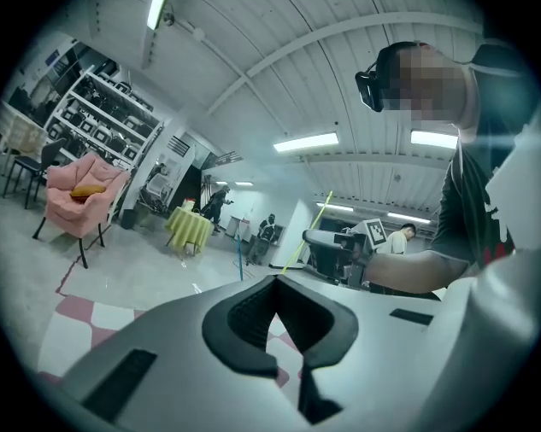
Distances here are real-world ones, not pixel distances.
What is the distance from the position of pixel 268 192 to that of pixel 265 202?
42.0 centimetres

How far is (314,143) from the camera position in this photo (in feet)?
5.90

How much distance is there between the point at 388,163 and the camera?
1654mm

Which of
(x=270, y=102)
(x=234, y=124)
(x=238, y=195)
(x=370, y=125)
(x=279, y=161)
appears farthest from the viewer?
(x=238, y=195)

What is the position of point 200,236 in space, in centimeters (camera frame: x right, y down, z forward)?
(-107.0, 30.7, 182.3)

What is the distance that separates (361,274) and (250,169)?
4.89m

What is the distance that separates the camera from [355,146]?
1914 millimetres

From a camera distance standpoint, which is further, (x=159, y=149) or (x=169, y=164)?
(x=169, y=164)

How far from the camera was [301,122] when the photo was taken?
195.2cm

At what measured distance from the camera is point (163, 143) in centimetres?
195.7

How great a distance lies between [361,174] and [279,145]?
1945mm

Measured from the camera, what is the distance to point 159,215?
2.29 meters

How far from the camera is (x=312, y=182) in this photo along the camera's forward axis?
3795mm

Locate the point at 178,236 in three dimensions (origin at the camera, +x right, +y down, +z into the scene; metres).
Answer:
(-1.297, 0.283, 1.586)

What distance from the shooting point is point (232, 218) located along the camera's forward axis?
4.97m

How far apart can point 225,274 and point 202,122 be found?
127.61 inches

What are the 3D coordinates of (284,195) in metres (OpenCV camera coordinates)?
(0.467, -0.688, 4.353)

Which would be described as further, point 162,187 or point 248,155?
point 248,155

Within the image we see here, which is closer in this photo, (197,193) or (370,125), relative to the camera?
(370,125)

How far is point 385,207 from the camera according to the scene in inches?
118.55

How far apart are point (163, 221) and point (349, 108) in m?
3.85

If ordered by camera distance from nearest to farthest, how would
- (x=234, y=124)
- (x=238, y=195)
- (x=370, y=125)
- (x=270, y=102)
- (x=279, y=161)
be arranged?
1. (x=370, y=125)
2. (x=270, y=102)
3. (x=234, y=124)
4. (x=279, y=161)
5. (x=238, y=195)

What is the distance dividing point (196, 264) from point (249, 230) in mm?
2931
